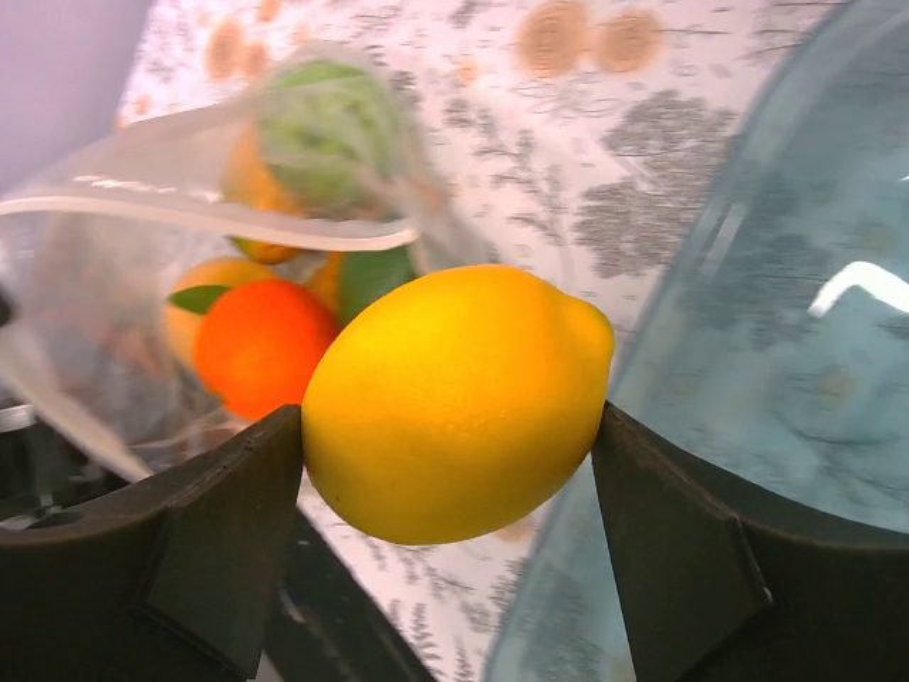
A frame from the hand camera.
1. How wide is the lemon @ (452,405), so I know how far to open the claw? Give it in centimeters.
My estimate is 6.4 centimeters.
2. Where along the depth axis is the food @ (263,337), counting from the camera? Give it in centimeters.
Depth: 26.7 centimeters.
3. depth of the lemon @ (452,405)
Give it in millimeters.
It's roughly 115 millimeters from the lens.
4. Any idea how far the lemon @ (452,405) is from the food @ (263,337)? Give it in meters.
My estimate is 0.178 meters.
